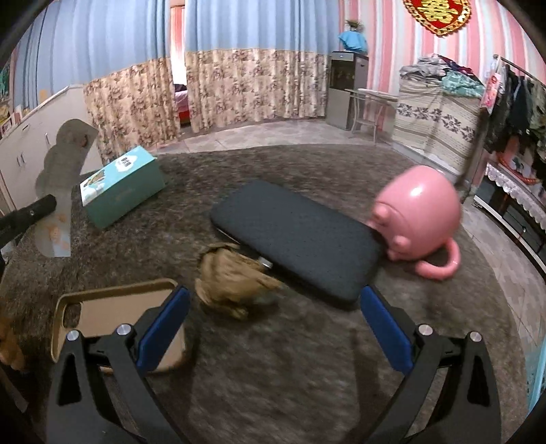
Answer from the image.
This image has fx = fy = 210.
<question>Where along the depth axis is the surface at x=119, y=83, counting from the camera?
(A) 4 feet
(B) 2 feet</question>
<answer>A</answer>
<question>How much farther from the camera is the surface at x=148, y=68 than the surface at x=174, y=265?
(A) 5 feet
(B) 7 feet
(C) 4 feet</question>
<answer>C</answer>
<question>In this picture, how far from the camera is the surface at x=159, y=126?
(A) 6 feet
(B) 18 feet
(C) 10 feet</question>
<answer>A</answer>
